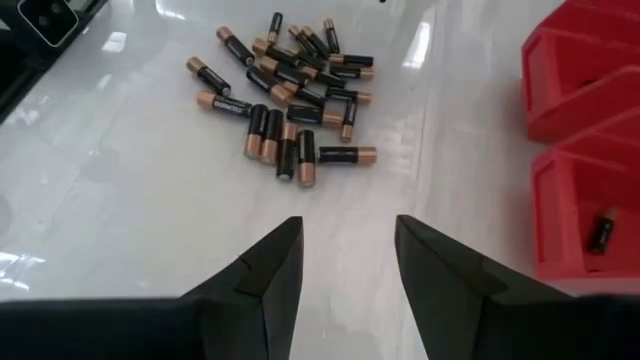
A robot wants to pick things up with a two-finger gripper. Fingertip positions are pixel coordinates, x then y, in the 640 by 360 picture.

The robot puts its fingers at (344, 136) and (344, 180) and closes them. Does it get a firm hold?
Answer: No

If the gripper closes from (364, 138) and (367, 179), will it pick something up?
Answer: Yes

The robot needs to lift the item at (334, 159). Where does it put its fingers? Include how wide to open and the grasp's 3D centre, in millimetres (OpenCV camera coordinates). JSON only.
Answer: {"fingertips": [[334, 140], [338, 177]], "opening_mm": 36, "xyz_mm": [16, -16, 276]}

